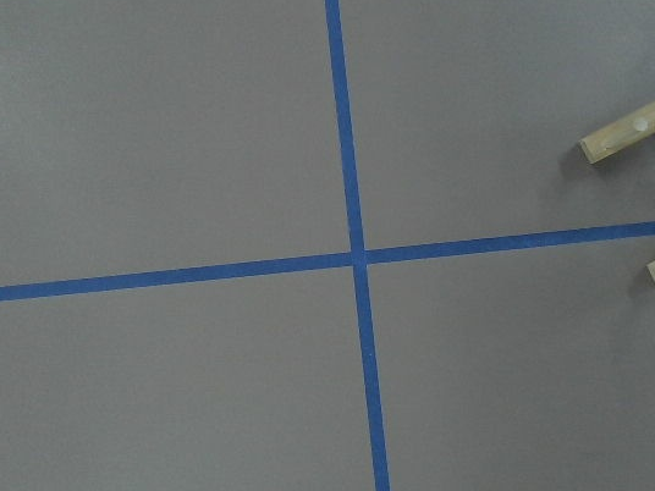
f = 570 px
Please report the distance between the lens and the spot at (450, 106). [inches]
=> 16.3 inches, roughly.
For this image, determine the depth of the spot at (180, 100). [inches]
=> About 16.3 inches.
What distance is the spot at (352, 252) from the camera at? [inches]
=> That's 16.0 inches.
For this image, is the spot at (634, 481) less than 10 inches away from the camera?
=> No.
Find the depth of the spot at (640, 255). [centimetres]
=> It's about 40.8 centimetres away.
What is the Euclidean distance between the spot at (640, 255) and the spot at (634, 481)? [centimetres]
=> ~15.9 centimetres
